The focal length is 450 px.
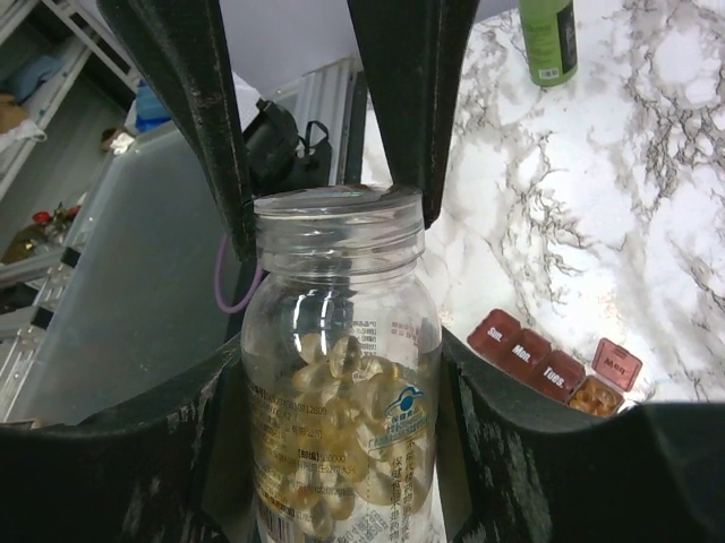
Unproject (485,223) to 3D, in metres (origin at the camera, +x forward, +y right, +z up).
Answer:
(0.439, 0.118, 0.050)

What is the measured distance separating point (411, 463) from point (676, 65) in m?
0.509

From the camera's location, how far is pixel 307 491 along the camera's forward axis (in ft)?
0.320

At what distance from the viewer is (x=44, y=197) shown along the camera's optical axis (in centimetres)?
215.3

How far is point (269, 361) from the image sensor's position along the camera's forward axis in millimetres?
96

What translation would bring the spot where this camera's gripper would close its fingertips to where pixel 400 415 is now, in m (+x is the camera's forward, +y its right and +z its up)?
(-0.052, 0.014, -0.011)

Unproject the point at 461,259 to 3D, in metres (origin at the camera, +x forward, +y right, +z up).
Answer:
(0.430, 0.093, 0.014)

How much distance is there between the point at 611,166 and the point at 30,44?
289.5cm

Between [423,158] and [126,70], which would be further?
[126,70]

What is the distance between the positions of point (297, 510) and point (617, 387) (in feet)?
0.893

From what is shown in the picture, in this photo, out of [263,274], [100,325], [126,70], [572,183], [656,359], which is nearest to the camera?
[656,359]

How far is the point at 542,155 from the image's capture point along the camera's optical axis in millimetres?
449

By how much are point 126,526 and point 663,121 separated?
497 millimetres

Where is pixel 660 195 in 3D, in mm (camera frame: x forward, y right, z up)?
(374, 251, 67)

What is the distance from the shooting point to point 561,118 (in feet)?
1.515

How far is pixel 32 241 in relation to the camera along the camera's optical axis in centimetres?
189.6

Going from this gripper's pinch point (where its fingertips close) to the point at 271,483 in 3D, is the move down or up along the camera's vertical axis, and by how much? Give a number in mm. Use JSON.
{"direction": "down", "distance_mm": 29}

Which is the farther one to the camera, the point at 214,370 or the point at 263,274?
the point at 263,274

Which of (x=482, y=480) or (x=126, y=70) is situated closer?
(x=482, y=480)

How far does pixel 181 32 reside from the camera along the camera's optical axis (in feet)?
0.248

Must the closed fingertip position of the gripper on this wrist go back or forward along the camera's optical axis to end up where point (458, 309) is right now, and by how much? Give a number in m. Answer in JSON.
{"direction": "forward", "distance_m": 0.256}

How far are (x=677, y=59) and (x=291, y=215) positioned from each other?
516mm

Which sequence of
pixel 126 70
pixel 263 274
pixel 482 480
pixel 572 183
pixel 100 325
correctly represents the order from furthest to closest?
1. pixel 126 70
2. pixel 100 325
3. pixel 263 274
4. pixel 572 183
5. pixel 482 480

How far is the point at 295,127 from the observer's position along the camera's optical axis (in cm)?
48.2

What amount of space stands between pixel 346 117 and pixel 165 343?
39.2cm

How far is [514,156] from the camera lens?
1.523 ft

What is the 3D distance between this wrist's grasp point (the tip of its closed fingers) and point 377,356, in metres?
0.055
